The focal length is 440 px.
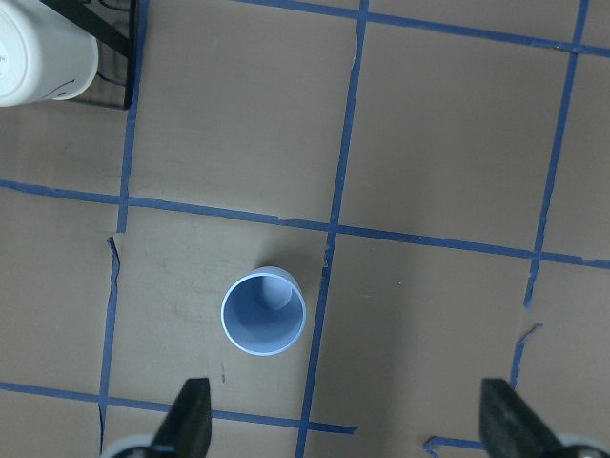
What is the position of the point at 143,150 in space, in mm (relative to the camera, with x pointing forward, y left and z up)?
(497, 184, 91)

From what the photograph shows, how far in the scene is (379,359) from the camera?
52.3cm

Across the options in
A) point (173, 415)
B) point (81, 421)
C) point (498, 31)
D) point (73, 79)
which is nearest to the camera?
point (173, 415)

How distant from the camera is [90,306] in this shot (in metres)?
0.512

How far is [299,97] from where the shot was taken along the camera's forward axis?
0.495 meters

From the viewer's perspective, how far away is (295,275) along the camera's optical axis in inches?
20.22

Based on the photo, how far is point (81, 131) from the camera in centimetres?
49.4

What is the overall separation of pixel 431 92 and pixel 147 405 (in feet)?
1.611

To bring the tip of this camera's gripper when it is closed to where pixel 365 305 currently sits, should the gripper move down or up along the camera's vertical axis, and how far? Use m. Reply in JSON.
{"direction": "down", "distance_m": 0.030}

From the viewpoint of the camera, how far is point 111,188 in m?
0.500

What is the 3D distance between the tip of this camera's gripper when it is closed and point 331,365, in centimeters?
37.7

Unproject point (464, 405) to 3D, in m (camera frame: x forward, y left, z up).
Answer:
(0.529, -0.188, -0.210)

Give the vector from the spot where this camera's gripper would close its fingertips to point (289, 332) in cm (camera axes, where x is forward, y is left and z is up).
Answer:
(28.5, 3.1, -4.5)

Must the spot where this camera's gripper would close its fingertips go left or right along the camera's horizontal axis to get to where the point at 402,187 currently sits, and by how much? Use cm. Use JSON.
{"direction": "right", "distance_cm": 9.6}

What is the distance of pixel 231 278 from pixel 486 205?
1.004 feet

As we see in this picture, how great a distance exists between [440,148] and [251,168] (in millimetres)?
216

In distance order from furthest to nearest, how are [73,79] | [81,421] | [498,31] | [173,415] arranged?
[81,421] → [498,31] → [73,79] → [173,415]

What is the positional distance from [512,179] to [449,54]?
0.158m

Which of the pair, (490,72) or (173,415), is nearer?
(173,415)

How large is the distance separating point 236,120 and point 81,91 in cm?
15.6

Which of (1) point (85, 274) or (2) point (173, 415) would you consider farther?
(1) point (85, 274)

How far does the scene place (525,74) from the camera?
49.6cm

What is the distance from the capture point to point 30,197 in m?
0.500

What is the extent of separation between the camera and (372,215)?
50.8 cm

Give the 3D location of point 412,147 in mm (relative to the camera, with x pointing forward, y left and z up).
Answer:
(501, -119, 95)

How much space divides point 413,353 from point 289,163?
0.265 m

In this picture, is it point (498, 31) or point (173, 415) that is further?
point (498, 31)
